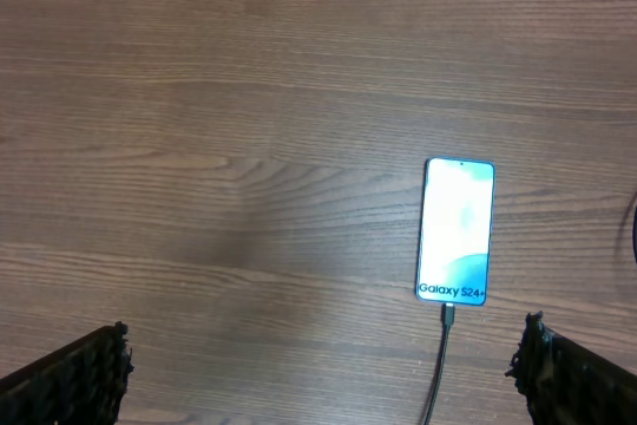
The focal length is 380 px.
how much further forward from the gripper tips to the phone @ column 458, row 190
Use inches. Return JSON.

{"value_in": 12.6}

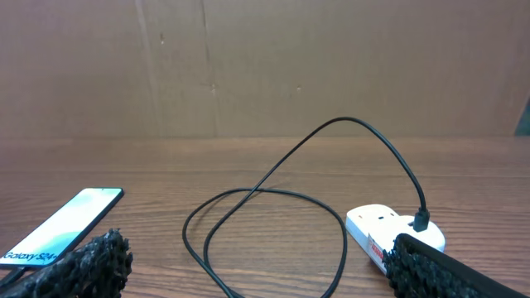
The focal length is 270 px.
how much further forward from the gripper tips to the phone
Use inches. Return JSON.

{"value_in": 8.1}

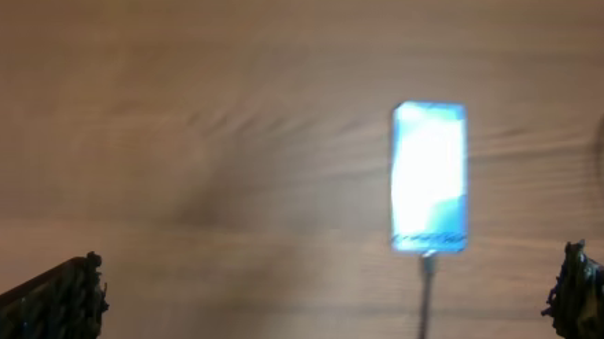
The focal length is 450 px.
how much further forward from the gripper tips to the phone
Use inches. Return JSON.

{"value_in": 13.5}

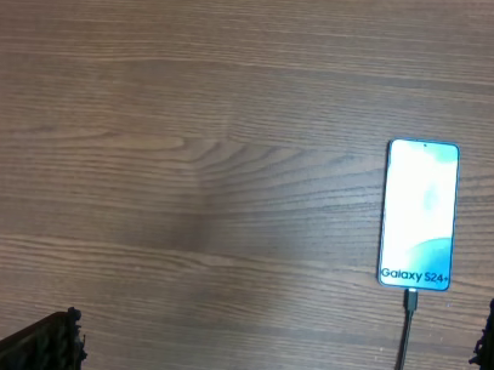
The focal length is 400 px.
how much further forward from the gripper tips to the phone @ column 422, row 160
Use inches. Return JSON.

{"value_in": 12.8}

